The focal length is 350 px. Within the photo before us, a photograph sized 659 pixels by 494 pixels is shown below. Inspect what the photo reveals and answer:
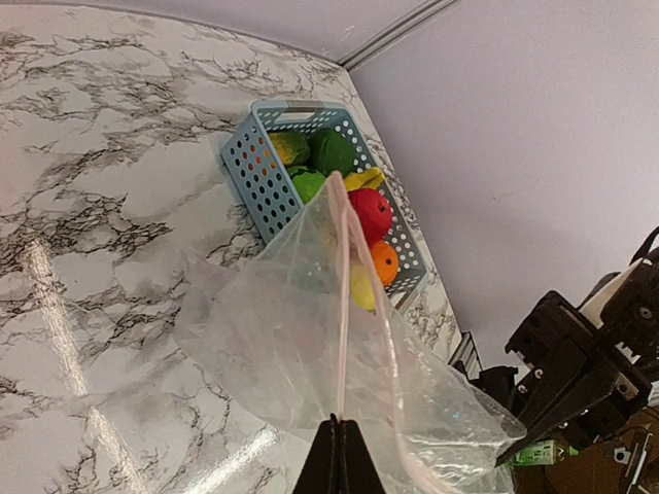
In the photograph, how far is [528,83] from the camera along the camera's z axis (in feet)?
1.927

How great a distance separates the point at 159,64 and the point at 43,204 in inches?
9.38

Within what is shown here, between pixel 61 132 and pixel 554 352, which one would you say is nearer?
pixel 554 352

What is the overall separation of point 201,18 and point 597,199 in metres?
0.802

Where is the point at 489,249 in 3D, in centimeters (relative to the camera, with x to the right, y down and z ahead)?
(34.1, -0.9, 72.2)

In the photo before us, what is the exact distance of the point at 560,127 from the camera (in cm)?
57.5

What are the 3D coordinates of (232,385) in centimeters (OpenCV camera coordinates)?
(-10.0, 12.7, 30.9)

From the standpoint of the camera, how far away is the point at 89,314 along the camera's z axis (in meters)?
0.231

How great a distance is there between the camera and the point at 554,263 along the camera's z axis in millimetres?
648

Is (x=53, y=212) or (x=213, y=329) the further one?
(x=213, y=329)

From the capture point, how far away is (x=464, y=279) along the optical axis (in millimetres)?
767

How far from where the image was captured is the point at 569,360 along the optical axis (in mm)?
160

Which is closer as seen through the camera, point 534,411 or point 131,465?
point 534,411

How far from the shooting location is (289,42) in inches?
23.94

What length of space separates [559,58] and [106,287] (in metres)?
0.832

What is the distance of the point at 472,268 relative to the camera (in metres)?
0.753

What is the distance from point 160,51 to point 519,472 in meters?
1.242
